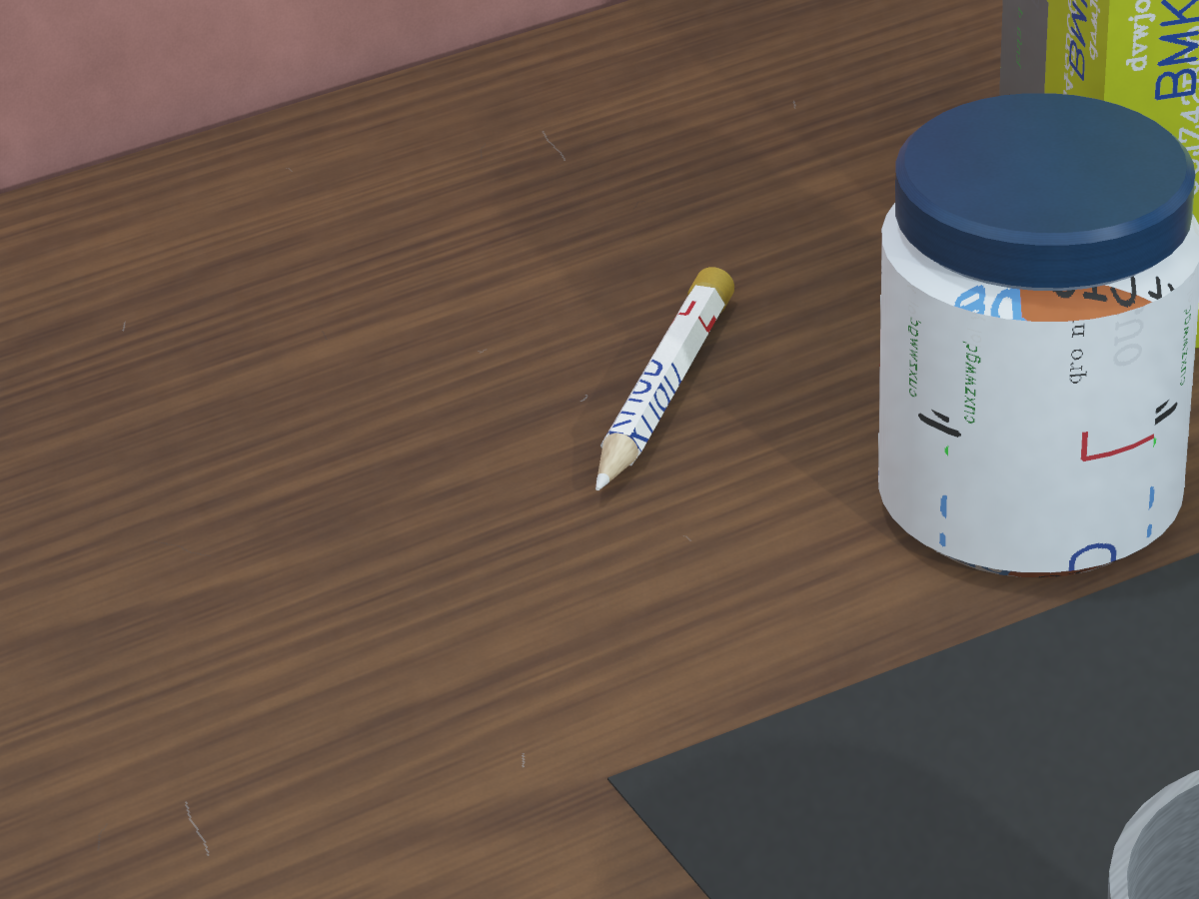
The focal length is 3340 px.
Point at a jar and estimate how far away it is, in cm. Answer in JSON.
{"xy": [1037, 334], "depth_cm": 74.2}
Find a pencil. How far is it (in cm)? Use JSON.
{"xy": [664, 373], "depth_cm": 84.7}
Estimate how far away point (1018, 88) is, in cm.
87.9
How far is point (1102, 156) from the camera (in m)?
0.759
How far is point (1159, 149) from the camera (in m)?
0.761
